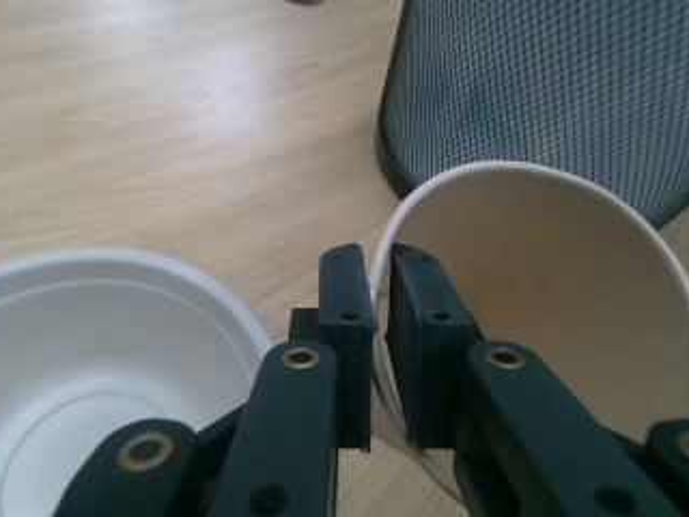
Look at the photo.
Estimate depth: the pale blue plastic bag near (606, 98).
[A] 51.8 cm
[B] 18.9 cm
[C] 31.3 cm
B
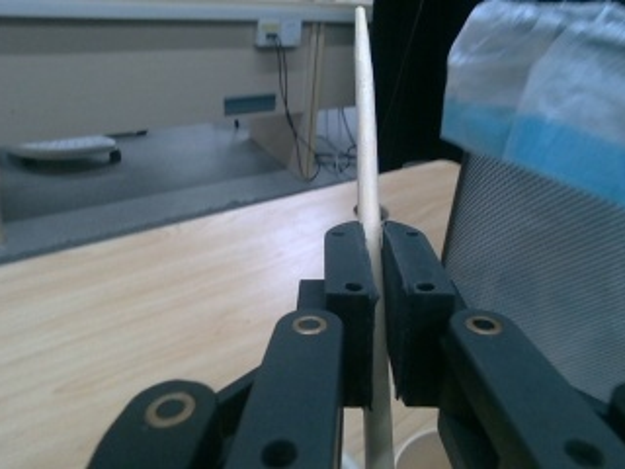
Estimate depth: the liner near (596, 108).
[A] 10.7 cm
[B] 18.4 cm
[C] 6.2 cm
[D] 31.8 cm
B
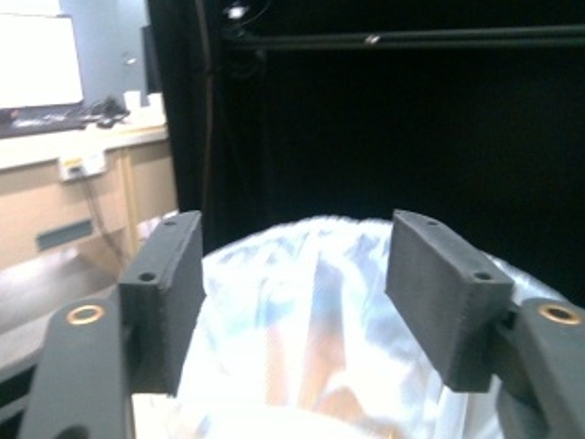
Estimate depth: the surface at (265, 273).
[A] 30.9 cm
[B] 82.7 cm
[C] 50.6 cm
A
